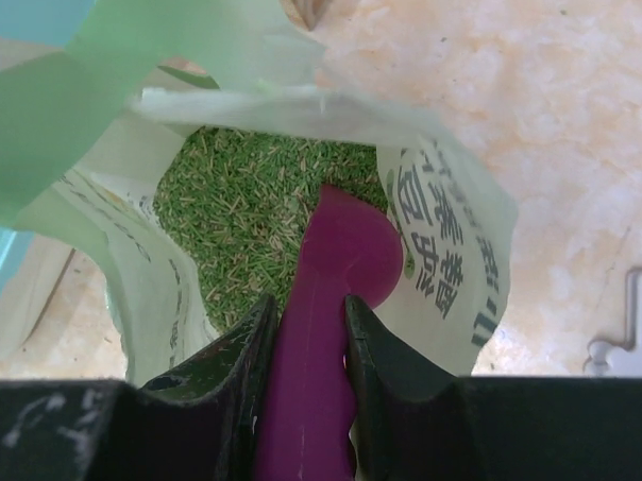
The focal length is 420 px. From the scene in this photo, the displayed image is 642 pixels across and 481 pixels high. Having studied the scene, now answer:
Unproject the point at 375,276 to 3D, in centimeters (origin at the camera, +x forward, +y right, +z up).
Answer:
(17.8, 2.3, -1.5)

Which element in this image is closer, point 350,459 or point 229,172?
point 350,459

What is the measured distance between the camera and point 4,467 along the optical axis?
3.0 centimetres

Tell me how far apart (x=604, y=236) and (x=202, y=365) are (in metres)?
0.319

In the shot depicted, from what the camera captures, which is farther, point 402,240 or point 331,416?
point 402,240

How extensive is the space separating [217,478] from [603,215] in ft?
1.091

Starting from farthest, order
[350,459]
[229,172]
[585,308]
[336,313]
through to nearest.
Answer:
[585,308] > [229,172] > [336,313] > [350,459]

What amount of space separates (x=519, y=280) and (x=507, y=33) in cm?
19.3

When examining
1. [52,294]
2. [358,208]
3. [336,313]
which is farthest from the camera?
[52,294]

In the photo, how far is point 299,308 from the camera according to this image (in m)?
0.128

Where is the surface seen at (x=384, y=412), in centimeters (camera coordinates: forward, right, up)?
(6.4, 1.0, -2.7)

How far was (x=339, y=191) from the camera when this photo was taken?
19.9 cm

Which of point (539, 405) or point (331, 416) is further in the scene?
point (331, 416)

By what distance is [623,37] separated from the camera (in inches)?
11.90

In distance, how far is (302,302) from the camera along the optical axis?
0.433 ft

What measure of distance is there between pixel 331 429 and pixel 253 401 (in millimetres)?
19

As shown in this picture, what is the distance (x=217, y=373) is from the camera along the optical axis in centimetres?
8.1

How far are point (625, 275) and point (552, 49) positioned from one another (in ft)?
0.584

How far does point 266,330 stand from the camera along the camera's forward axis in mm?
111

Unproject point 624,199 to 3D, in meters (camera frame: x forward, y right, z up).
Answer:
(0.298, 0.221, 0.030)

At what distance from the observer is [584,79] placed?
30.8cm

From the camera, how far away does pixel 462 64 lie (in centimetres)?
33.2

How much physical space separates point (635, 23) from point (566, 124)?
84mm
